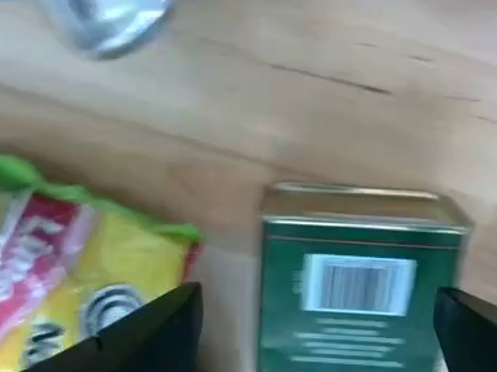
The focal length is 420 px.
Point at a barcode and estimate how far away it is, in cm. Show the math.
Location: (354, 285)
Opposite edges: (306, 282), (411, 288)
Size in the image = √((411 - 306)² + (288 - 282)²) = 105 px
Actual size ≈ 3.0 cm
Distance from the camera = focal length · actual size / size in the image = 420 · 3.0 / 105 = 12.0 cm
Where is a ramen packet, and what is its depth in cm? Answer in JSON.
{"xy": [14, 261], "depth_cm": 12.7}
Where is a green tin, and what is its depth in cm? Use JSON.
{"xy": [361, 243], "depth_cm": 11.7}
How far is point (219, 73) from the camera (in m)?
0.13
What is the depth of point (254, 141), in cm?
14.1
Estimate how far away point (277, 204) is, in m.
0.13
